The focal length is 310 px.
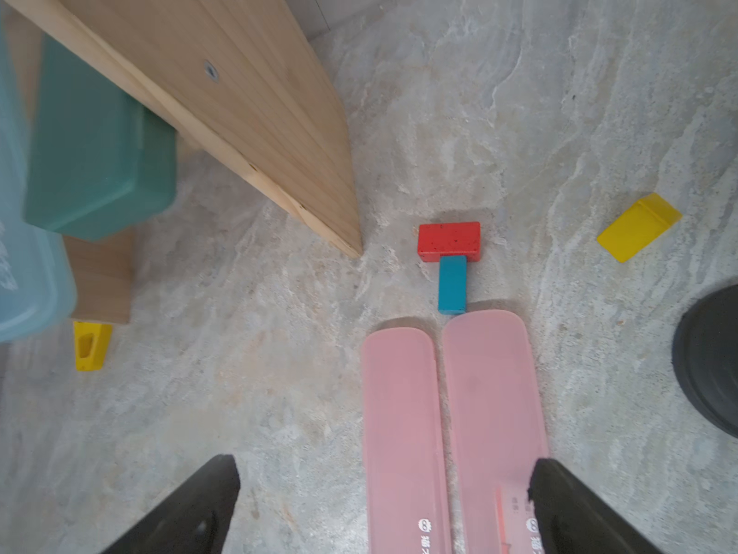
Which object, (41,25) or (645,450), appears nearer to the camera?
(41,25)

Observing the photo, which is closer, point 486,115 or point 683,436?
point 683,436

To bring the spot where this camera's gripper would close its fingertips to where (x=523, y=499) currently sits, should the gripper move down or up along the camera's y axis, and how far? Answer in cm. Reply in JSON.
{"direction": "down", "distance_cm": 11.9}

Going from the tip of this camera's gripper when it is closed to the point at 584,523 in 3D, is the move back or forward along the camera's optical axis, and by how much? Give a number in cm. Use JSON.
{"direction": "back", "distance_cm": 2.4}

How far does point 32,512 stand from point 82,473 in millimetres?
125

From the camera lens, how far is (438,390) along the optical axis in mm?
293

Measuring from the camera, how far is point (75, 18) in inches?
4.73

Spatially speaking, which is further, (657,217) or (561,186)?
(561,186)

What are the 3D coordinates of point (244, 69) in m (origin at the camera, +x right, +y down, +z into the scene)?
(-0.082, -0.129, 0.217)

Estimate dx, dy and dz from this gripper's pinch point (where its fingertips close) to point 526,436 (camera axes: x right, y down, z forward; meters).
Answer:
(0.128, 0.072, 0.159)

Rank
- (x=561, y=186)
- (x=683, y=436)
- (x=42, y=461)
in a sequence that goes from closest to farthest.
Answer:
(x=683, y=436) → (x=561, y=186) → (x=42, y=461)

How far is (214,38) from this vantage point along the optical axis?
19.5 centimetres

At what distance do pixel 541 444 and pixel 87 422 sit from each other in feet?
2.029

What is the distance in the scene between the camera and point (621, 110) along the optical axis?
0.287 metres

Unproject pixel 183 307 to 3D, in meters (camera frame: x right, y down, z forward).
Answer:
(-0.261, 0.041, 0.451)

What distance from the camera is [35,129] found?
6.99 inches

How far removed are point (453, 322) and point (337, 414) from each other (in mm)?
157

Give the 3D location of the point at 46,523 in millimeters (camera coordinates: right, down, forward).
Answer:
(-481, 343, 471)

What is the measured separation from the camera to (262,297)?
40.2cm

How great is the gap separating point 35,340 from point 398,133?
708 mm

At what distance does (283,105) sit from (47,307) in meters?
0.201

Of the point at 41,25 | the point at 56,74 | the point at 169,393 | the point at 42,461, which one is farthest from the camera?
the point at 42,461

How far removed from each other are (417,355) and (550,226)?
0.172 m

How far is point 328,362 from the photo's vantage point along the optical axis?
13.78 inches

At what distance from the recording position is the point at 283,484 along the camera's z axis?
1.110 ft

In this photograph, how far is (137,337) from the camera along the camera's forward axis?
1.558 feet

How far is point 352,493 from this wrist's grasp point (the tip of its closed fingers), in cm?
26.5
